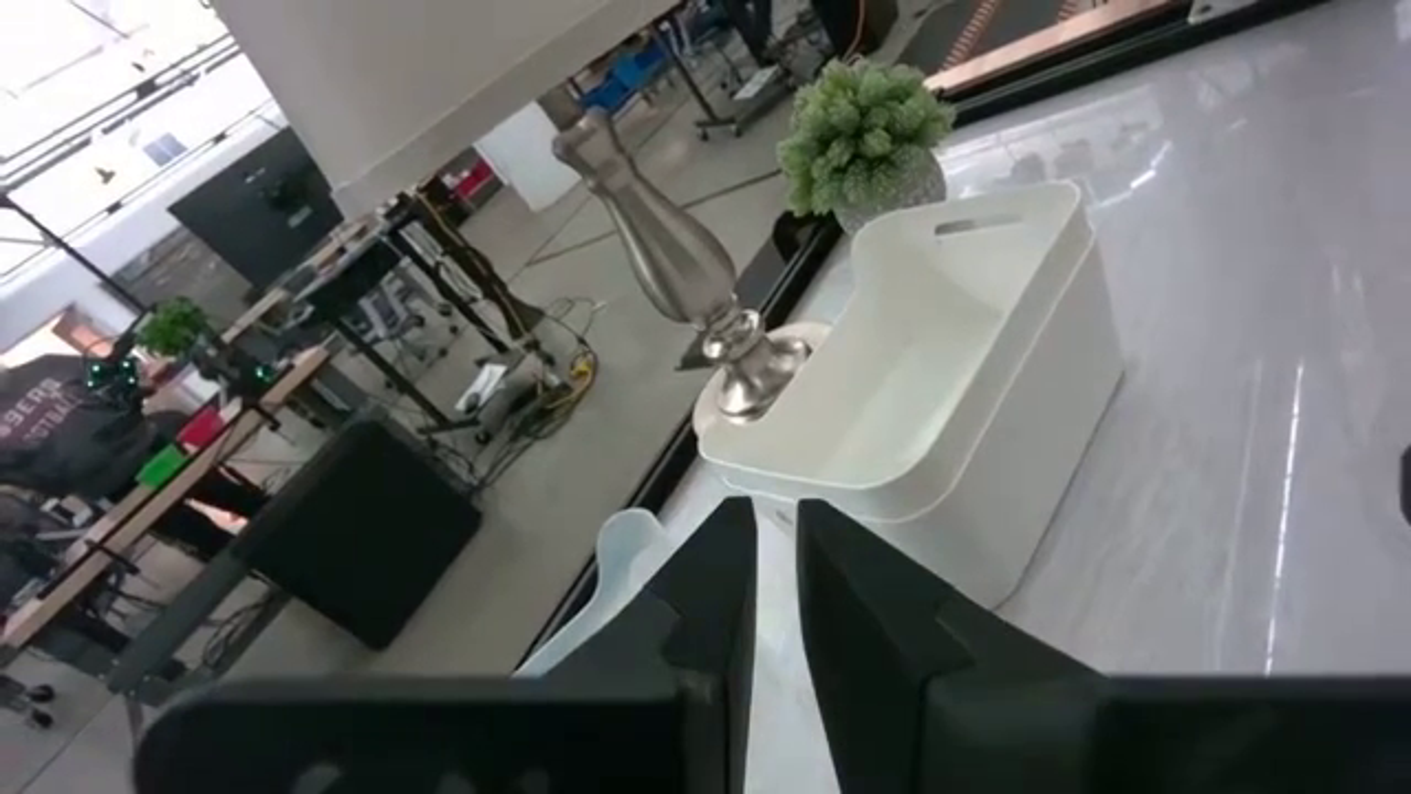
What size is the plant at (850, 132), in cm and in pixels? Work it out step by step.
Actual size ≈ 13.8 cm
Opposite edges: (779, 148), (953, 110)
Apparent size = √((953 − 779)² + (148 − 110)²) = 178 px
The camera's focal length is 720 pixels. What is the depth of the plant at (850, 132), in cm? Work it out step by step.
Distance from the camera = focal length × actual size / apparent size = 720 × 13.8 / 178 = 55.8 cm
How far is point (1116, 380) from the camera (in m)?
0.37
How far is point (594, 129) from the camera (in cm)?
40.6
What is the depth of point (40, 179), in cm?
351.4
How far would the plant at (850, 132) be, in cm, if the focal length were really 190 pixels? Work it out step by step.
Distance from the camera = focal length × actual size / apparent size = 190 × 13.8 / 178 = 14.7 cm
